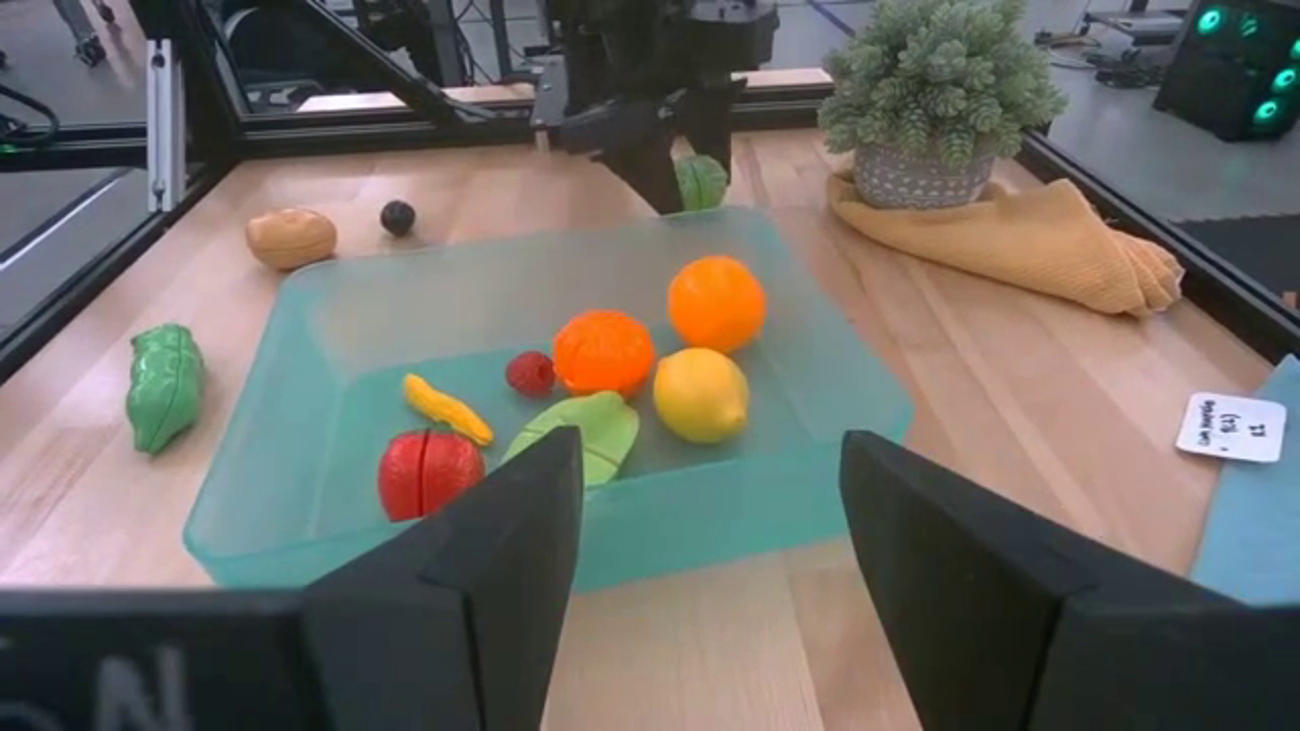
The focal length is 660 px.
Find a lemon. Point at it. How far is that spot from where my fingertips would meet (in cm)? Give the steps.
Where the fingertips would meet: pixel (712, 472), depth ≈ 10.9 cm
Lemon: pixel (701, 386), depth ≈ 29.8 cm
Forward = object depth − fingertip depth = 29.8 − 10.9 = 18.9 cm
Right of the fingertips ≈ 1.4 cm
Down from the fingertips ≈ -0.7 cm
Total distance = √(forward² + right² + down²) = √(18.9² + 1.4² + (-0.7)²) = 19.0 cm
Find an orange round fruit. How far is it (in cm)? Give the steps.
Pixel: (716, 291)
Edge pixels: (669, 304), (764, 304)
Span in the image = 764 − 669 = 95 px
True span ≈ 5.1 cm
Distance from the camera = focal length × true span / span in the image = 660 × 5.1 / 95 = 35.4 cm
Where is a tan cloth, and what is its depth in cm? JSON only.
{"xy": [1030, 240], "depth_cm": 41.4}
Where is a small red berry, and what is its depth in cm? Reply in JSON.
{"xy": [531, 372], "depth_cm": 34.3}
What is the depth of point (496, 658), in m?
0.066
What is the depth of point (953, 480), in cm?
8.3
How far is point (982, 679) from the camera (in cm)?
6.9
